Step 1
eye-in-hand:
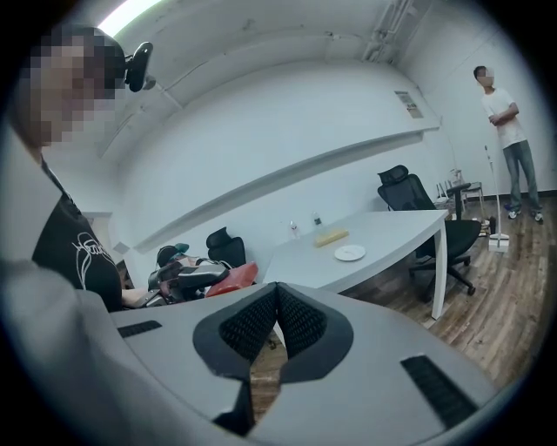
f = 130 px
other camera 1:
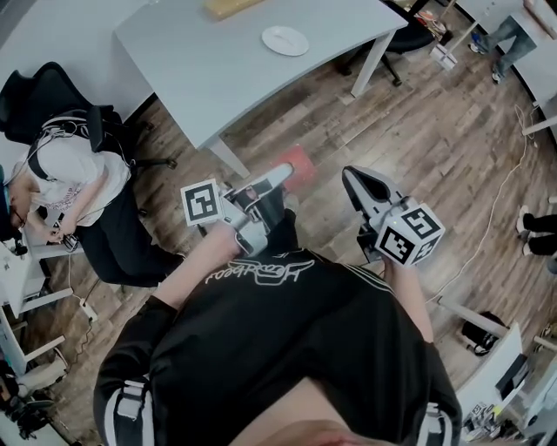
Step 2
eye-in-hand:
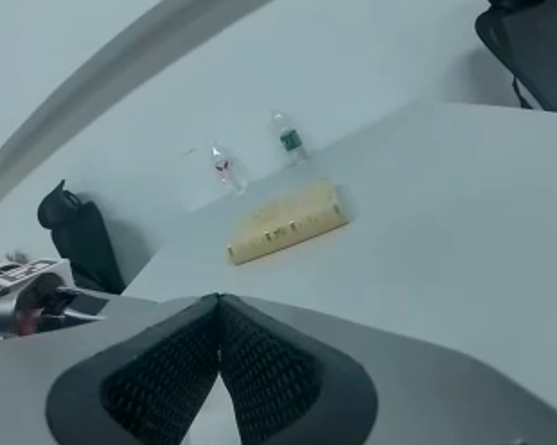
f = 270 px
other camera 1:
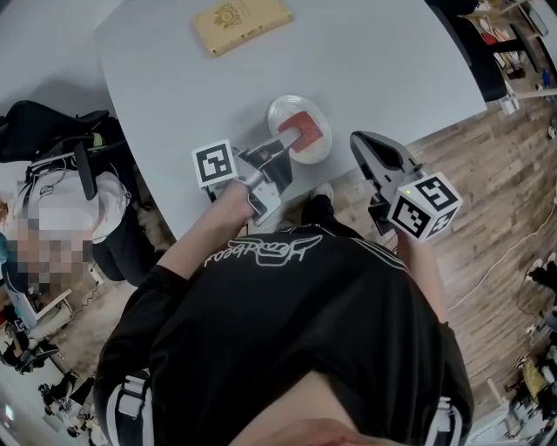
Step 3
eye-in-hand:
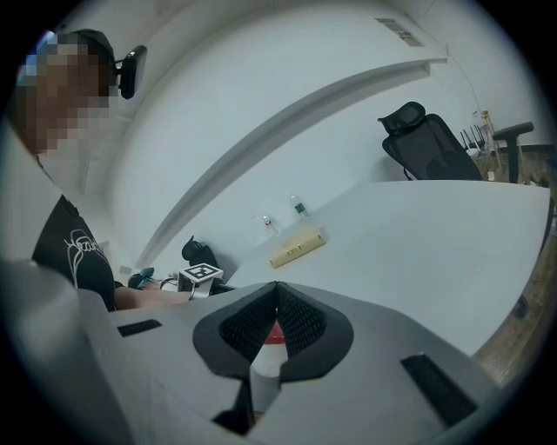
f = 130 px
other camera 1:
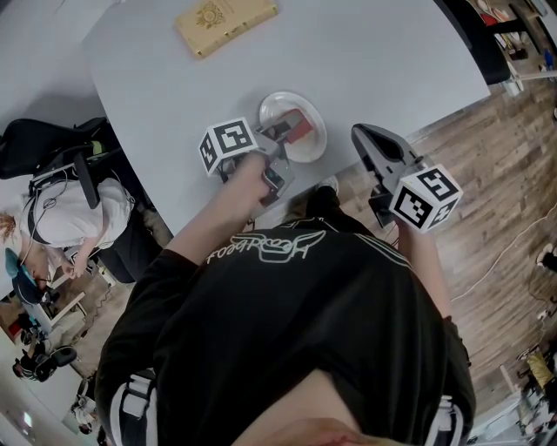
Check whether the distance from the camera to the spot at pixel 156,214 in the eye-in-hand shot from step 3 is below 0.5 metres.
no
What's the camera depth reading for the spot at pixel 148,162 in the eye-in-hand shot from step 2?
1.01 metres
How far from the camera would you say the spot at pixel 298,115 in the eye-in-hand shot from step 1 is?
1.21 metres
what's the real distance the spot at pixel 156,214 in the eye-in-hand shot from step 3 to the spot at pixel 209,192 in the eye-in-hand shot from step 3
0.68 metres
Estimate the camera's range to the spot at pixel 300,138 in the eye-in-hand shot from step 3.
0.88 metres
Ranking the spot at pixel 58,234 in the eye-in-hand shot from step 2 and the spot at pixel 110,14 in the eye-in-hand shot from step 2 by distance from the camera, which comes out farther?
the spot at pixel 58,234 in the eye-in-hand shot from step 2
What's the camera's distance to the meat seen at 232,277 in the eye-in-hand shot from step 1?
0.15 metres
